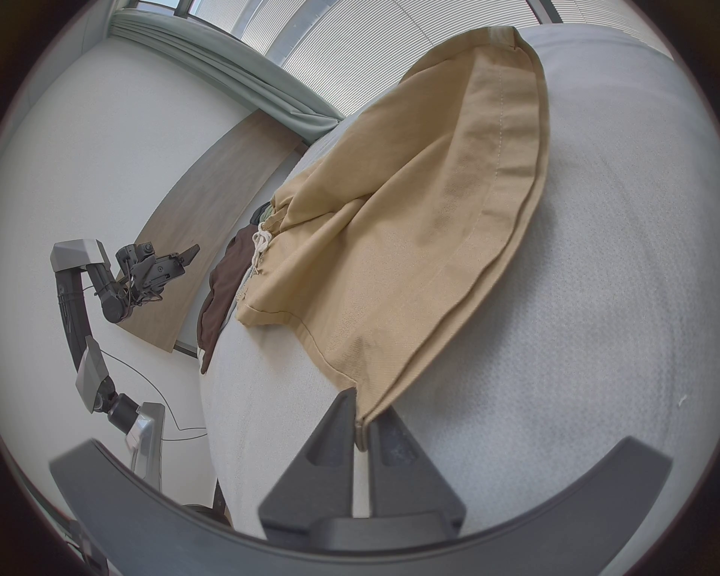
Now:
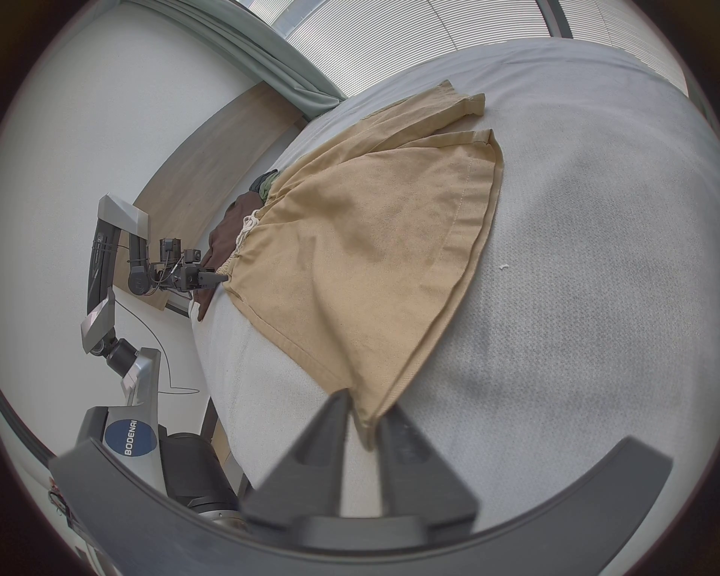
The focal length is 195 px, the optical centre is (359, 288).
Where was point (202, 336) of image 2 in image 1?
[205, 393]
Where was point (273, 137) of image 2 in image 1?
[275, 165]
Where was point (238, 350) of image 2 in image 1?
[237, 442]
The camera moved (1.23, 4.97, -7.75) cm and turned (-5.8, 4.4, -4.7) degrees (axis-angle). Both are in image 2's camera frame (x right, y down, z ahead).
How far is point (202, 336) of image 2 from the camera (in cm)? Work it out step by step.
Match in image 1: (205, 393)
Lens distortion: too large to triangulate
Depth by eye ~ 39.2 cm
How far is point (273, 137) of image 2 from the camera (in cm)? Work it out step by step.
Match in image 1: (275, 165)
Lens distortion: too large to triangulate
Depth by eye ~ 97.3 cm
